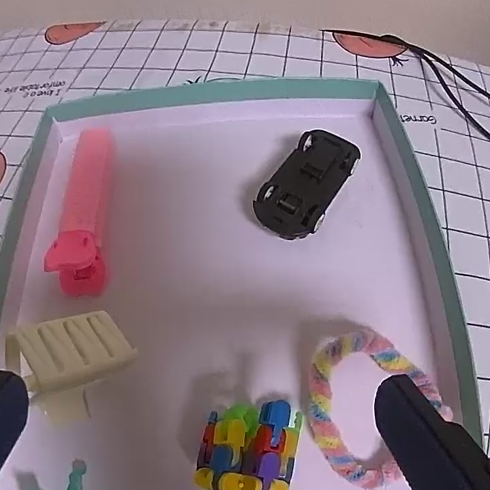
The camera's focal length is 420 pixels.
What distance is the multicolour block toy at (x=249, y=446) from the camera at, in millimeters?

The multicolour block toy at (x=249, y=446) sits about 146 mm away.

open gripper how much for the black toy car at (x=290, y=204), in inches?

My estimate is 1.3 in.

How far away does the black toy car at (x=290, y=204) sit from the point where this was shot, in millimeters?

Around 210 mm.

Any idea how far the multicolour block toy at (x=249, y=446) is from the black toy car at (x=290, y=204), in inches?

~4.7 in

